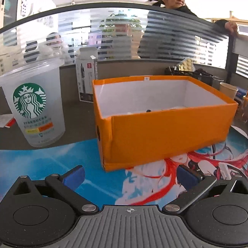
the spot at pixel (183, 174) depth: 0.113 metres
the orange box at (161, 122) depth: 0.199 metres
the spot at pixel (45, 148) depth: 0.278 metres
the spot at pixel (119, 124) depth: 0.187 metres
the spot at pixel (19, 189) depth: 0.068 metres
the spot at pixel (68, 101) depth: 0.492 metres
